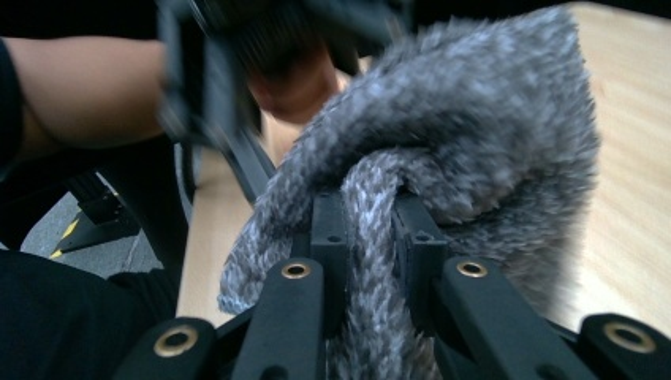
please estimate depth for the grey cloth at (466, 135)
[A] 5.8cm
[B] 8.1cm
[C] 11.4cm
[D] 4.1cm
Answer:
[B]
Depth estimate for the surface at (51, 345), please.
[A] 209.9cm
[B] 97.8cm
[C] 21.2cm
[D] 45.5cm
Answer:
[C]
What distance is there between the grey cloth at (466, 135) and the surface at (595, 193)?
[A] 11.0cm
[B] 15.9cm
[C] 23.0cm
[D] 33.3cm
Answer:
[C]
